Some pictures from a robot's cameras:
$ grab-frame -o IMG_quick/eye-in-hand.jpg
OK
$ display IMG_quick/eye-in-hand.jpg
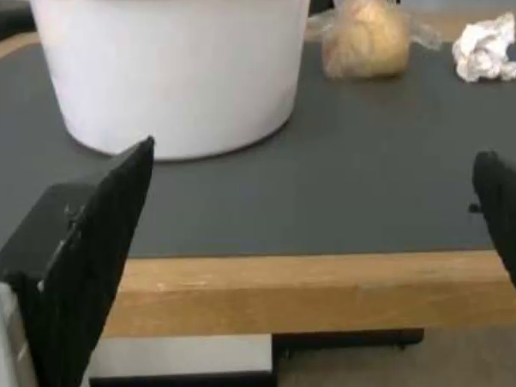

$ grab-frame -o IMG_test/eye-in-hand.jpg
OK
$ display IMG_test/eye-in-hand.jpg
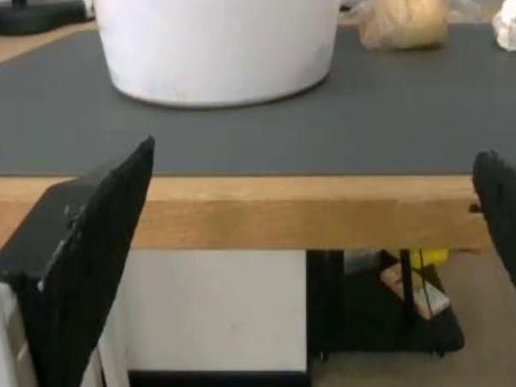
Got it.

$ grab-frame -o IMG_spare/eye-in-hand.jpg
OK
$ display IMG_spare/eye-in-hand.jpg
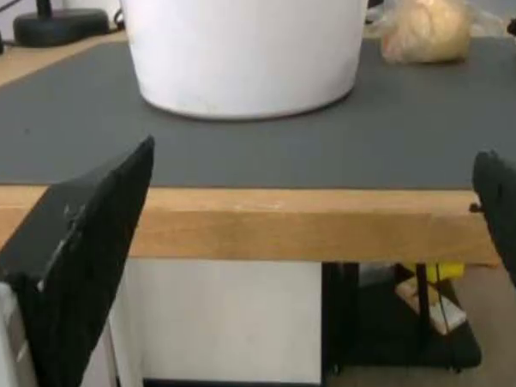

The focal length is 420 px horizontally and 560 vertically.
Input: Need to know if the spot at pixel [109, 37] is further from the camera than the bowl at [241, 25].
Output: yep
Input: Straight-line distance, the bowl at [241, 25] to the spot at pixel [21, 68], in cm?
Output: 34.5 cm or so.
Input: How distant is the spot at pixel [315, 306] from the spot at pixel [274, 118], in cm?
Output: Around 80.3 cm, point to point.
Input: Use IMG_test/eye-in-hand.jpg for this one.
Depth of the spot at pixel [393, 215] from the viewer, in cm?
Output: Its depth is about 20.4 cm.
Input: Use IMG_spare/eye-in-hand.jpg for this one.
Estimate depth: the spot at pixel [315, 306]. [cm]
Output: It's about 105.9 cm away.
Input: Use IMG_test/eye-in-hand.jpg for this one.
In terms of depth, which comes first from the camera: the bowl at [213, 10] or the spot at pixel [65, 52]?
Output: The bowl at [213, 10] is in front.
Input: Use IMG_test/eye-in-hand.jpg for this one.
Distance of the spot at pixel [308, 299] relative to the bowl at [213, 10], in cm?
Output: They're about 88.1 cm apart.
